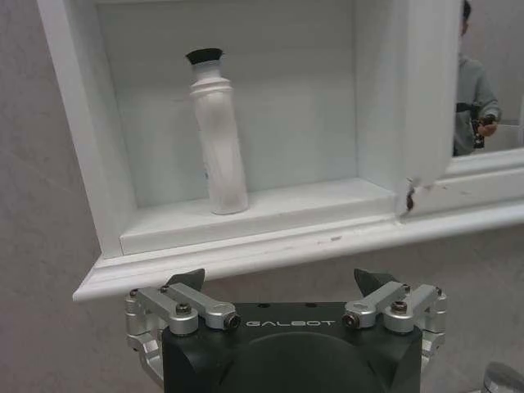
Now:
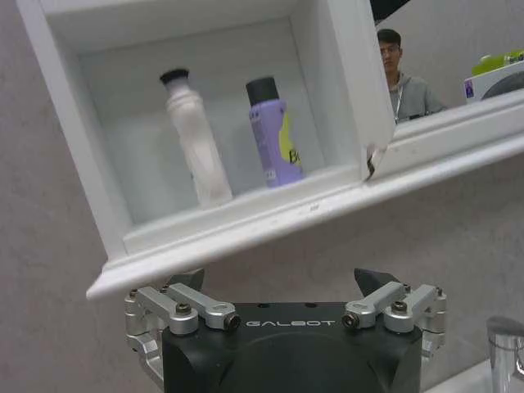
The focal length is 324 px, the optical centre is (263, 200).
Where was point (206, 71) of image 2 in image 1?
[244, 47]
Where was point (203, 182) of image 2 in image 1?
[218, 187]
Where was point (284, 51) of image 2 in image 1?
[339, 37]
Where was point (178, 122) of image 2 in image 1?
[200, 114]
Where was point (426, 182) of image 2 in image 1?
[467, 228]
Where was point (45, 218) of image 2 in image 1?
[45, 185]
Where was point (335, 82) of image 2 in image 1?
[392, 94]
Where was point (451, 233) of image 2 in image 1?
[474, 267]
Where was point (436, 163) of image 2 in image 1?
[485, 208]
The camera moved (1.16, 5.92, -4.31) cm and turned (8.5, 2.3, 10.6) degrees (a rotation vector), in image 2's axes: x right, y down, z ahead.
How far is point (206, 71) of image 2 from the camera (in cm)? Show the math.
In image 1: (244, 47)
Lens distortion: small
Without the rotation = (244, 47) rotated by (-8.5, -2.3, -10.6) degrees = (210, 108)
Shift in y = 108 - 71 = 37 px
Pixels from centre = 108 - 200 = -92 px
Depth = (focal length * move down - pixels from centre * move ahead) / shift = (324 * 5.92 - (-92) * (-4.31)) / 37 = (1918.08 - 396.52) / 37 = 1521.56 / 37 = 41.1 cm
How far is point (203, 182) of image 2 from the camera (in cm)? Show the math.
In image 1: (218, 187)
Lens distortion: small
Without the rotation = (218, 187) rotated by (-8.5, -2.3, -10.6) degrees = (207, 245)
Shift in y = 245 - 182 = 63 px
Pixels from centre = 245 - 200 = 45 px
Depth = (focal length * move down - pixels from centre * move ahead) / shift = (324 * 5.92 - 45 * (-4.31)) / 63 = (1918.08 - (-193.95)) / 63 = 2112.03 / 63 = 33.5 cm
